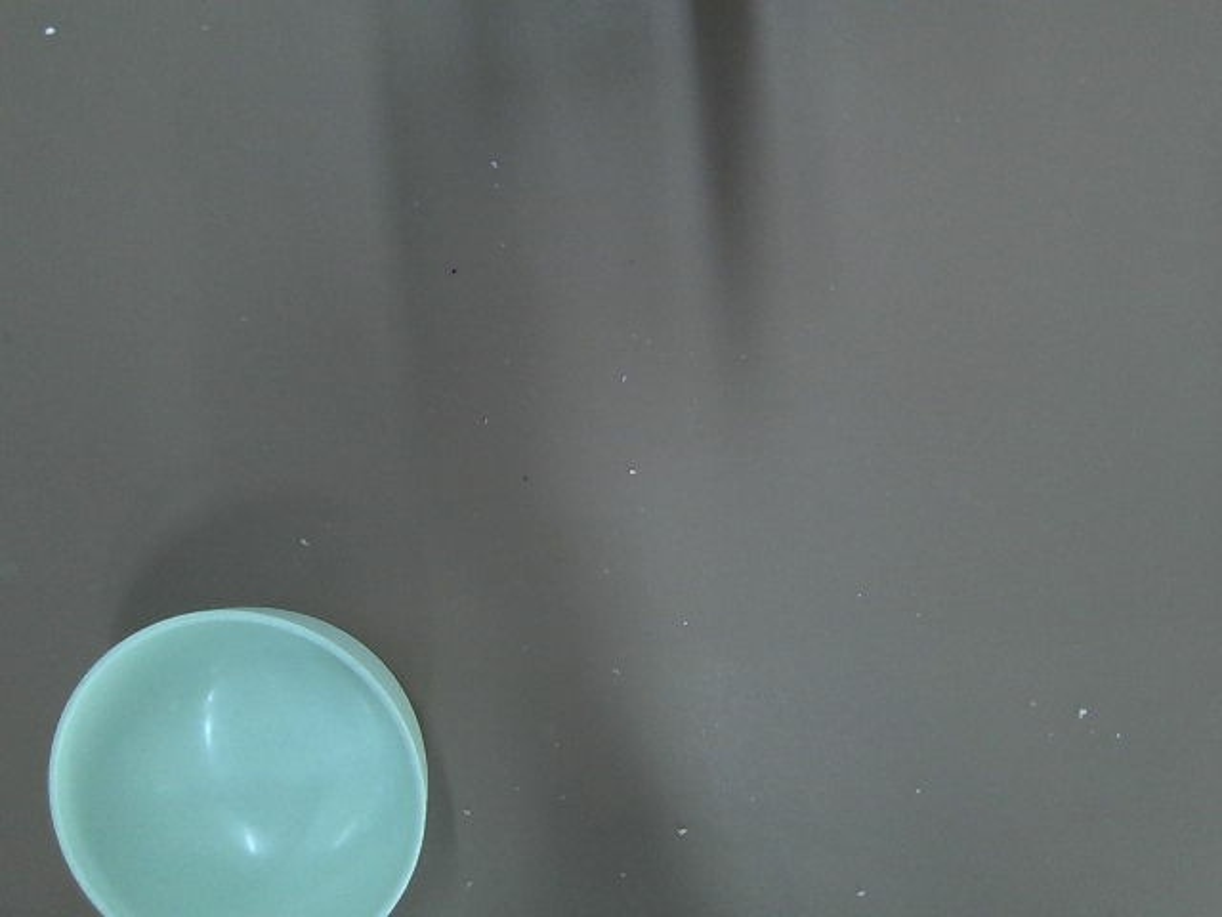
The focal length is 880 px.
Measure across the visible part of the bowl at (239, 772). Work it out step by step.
Real size ≈ 13.1 cm
Edge pixels: (50, 762), (424, 762)
Size in the image = 424 - 50 = 374 px
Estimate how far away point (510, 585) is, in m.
0.354
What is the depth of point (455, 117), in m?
0.339
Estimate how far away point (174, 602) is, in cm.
36.0
